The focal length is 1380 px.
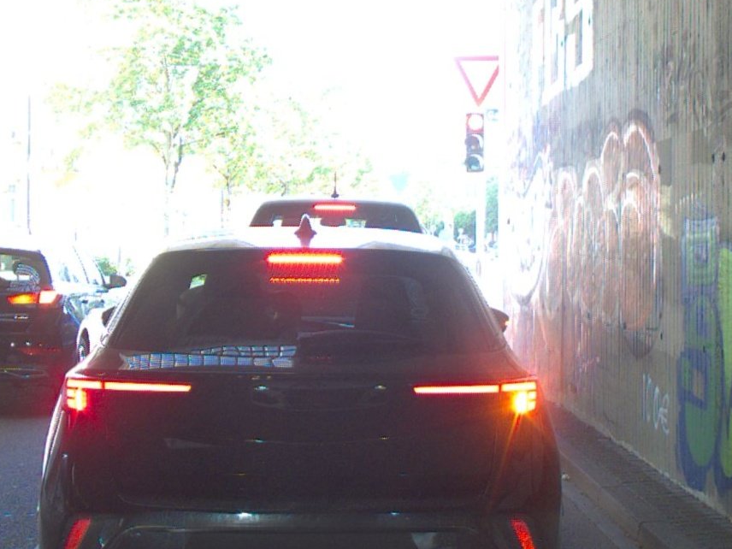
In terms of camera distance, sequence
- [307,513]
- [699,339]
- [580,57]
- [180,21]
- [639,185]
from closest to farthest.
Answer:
[307,513]
[699,339]
[639,185]
[580,57]
[180,21]

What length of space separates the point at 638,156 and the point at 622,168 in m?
0.55

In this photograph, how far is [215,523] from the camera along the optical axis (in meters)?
4.33

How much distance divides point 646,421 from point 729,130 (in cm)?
251

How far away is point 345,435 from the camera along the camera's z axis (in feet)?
14.1

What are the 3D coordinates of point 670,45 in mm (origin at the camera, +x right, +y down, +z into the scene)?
(1894, -1354, 8535)

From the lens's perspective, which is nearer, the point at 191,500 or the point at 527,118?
the point at 191,500

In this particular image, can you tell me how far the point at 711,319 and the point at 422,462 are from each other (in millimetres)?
3865

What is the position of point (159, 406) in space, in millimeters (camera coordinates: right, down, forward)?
(-639, 391, 4294)

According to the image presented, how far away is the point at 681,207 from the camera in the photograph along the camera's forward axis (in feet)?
27.4

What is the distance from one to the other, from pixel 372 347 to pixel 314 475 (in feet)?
1.46

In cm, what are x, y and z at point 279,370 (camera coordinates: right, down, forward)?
(-27, 29, 434)

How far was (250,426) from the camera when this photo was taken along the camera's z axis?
13.9ft

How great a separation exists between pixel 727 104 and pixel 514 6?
26.5 ft

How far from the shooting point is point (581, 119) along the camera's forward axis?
11.3 meters

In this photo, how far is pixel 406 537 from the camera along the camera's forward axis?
4235 millimetres

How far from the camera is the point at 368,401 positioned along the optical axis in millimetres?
4248

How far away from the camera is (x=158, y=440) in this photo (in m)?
4.31

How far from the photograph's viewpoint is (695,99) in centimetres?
801

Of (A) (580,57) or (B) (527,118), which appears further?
(B) (527,118)

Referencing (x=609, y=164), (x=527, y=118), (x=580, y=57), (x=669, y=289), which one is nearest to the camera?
(x=669, y=289)

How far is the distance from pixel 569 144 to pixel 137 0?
44.5 m

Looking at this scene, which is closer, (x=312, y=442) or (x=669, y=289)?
(x=312, y=442)
